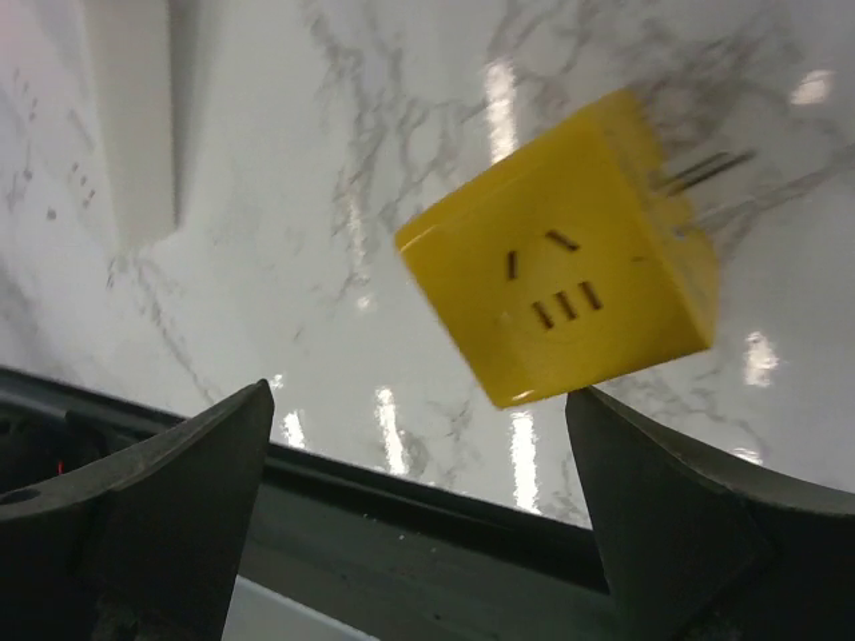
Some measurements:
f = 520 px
Q1. The yellow cube-shaped plastic plug near (568,274) width? [m] Reply in plain English.
A1. Just about 0.078m.

Q2. What's the length of the vector from the white power strip near (84,63) to the yellow cube-shaped plastic plug near (568,274)? [m] Reply in plain English.
A2. Just about 0.180m.

